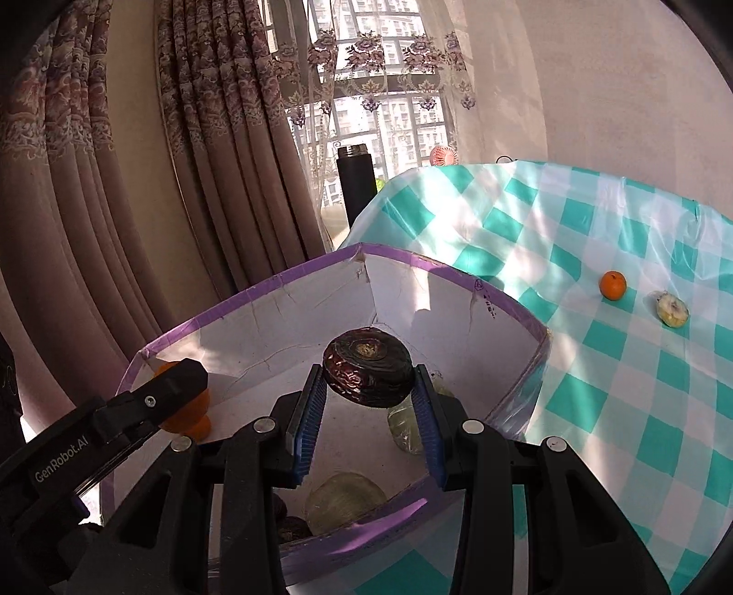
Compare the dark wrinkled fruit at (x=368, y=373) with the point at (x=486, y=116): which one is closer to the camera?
dark wrinkled fruit at (x=368, y=373)
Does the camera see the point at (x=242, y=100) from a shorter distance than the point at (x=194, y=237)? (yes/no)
yes
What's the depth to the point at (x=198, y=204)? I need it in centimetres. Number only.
67.1
